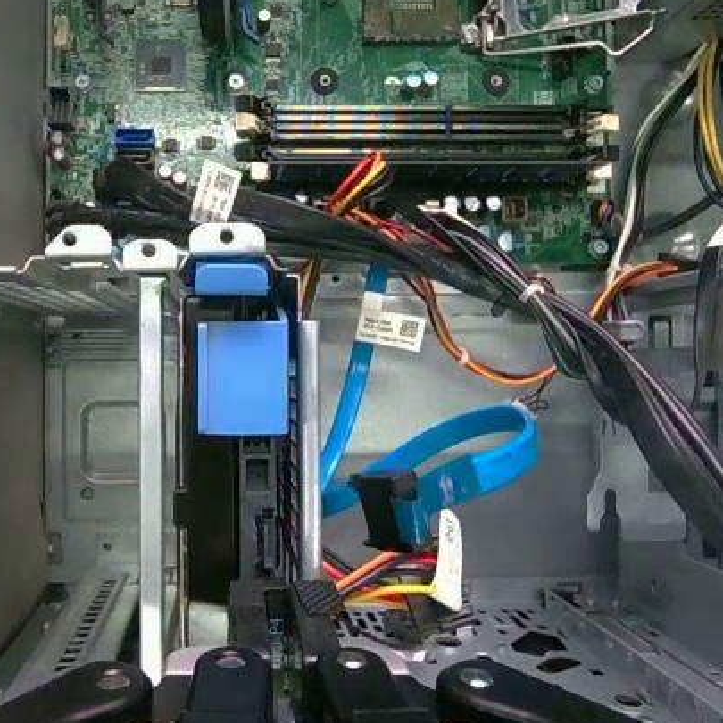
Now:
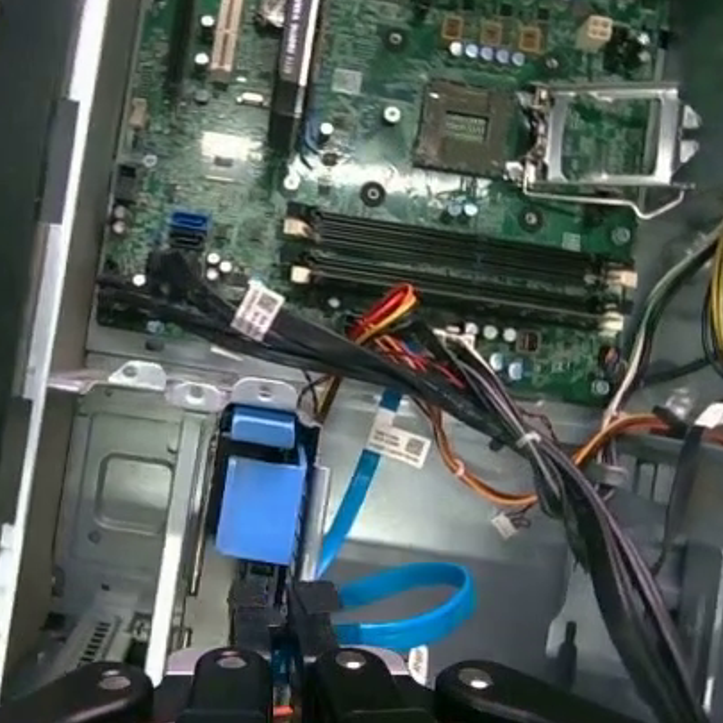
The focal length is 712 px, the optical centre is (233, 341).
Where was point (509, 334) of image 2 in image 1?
[493, 203]
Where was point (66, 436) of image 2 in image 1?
[40, 390]
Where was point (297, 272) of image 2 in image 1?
[256, 168]
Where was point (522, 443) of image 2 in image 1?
[525, 297]
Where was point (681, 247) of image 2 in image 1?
[658, 90]
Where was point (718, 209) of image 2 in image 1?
[692, 38]
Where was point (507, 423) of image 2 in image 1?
[507, 280]
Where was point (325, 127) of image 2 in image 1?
[263, 14]
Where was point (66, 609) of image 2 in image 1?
[67, 576]
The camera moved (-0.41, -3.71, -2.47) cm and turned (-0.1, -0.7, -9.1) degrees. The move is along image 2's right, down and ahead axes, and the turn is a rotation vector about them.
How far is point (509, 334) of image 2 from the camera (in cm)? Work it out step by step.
Match in image 1: (493, 203)
Lens distortion: small
Corrected for the turn = (493, 203) rotated by (0.1, 0.7, 9.1) degrees = (522, 245)
Shift in y = 245 − 334 = -89 px
Pixels from centre = 245 − 341 = -96 px
Depth = (focal length × move down − pixels from centre × move ahead) ÷ shift = (712 × (-3.71) − (-96) × (-2.47)) ÷ (-89) = (-2641.52 − 237.12) ÷ (-89) = -2878.64 ÷ (-89) = 32.3 cm
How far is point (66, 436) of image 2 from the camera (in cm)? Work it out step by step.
Match in image 1: (40, 390)
Lens distortion: small
Corrected for the turn = (40, 390) rotated by (0.1, 0.7, 9.1) degrees = (44, 358)
Shift in y = 358 − 436 = -78 px
Pixels from centre = 358 − 341 = 17 px
Depth = (focal length × move down − pixels from centre × move ahead) ÷ shift = (712 × (-3.71) − 17 × (-2.47)) ÷ (-78) = (-2641.52 − (-41.99)) ÷ (-78) = -2599.53 ÷ (-78) = 33.3 cm
